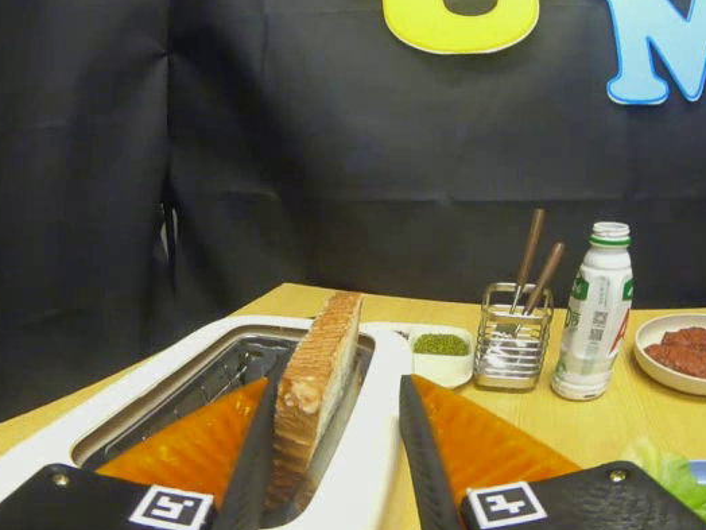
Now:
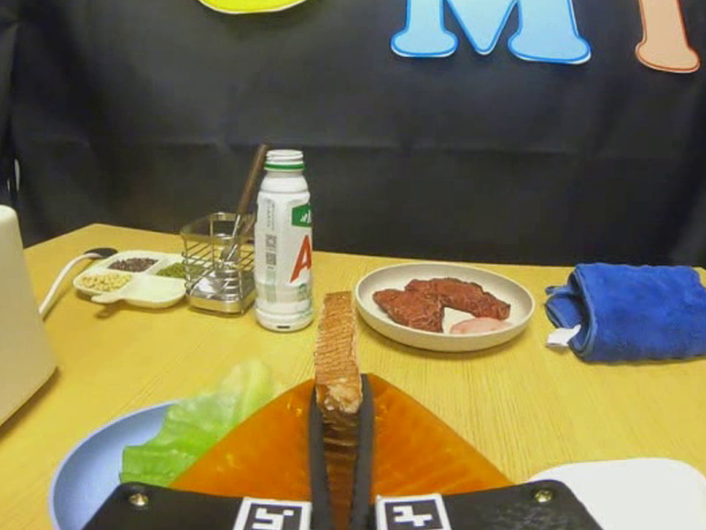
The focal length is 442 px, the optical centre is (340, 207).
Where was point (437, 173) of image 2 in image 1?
[661, 222]
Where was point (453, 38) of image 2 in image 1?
[664, 84]
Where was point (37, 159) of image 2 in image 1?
[208, 212]
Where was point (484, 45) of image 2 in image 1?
[692, 91]
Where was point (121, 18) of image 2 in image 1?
[305, 55]
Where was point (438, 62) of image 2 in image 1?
[652, 109]
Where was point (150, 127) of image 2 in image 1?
[355, 176]
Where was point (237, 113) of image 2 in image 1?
[458, 165]
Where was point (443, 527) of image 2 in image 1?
on the gripper
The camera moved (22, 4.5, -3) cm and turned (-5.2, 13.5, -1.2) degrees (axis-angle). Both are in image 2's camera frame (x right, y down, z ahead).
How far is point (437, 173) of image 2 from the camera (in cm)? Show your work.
In image 1: (661, 222)
Lens distortion: too large to triangulate
Depth ≈ 74.1 cm
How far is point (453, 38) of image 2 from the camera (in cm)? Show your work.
In image 1: (664, 84)
Lens distortion: too large to triangulate
Depth ≈ 69.8 cm
